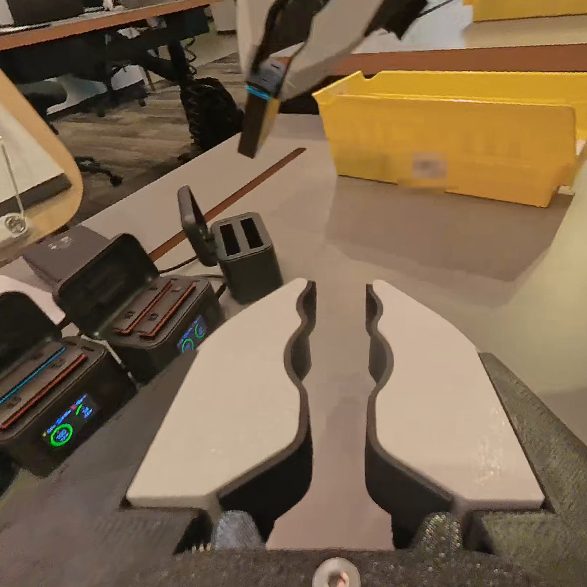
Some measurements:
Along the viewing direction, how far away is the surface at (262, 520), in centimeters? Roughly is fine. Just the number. 7
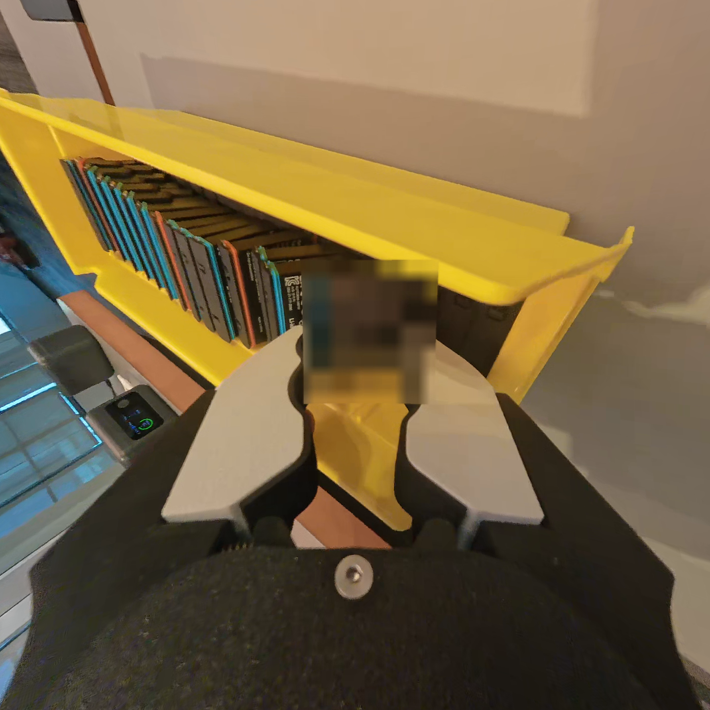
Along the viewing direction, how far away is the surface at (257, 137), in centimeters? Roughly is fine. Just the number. 18
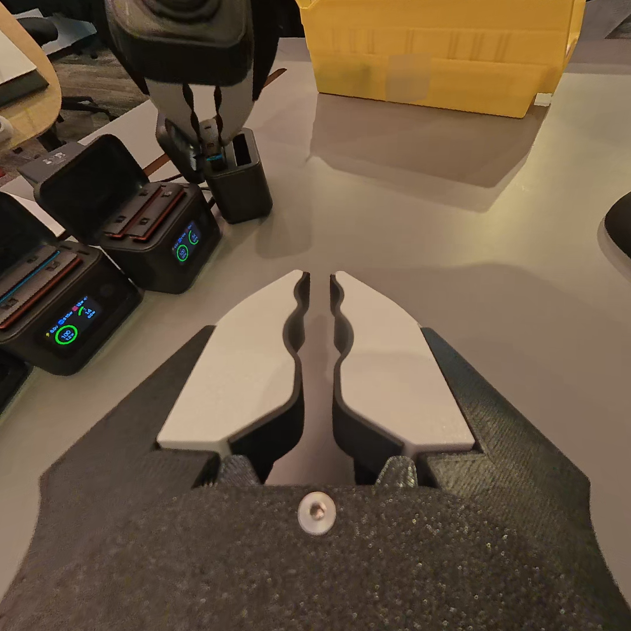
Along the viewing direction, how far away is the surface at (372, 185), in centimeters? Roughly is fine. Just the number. 29
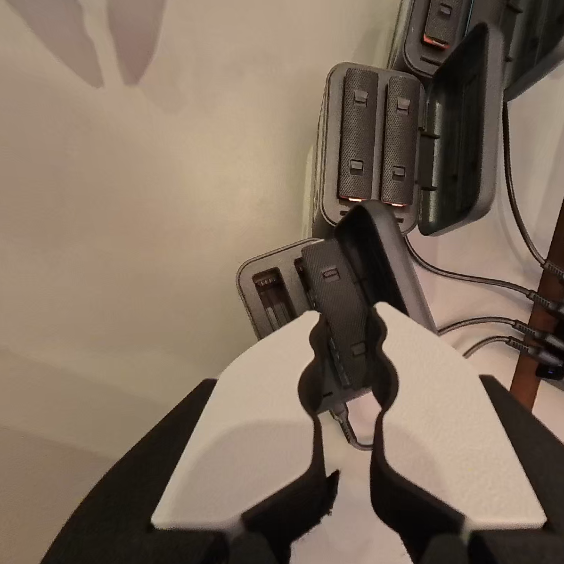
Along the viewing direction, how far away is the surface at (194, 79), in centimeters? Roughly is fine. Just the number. 24
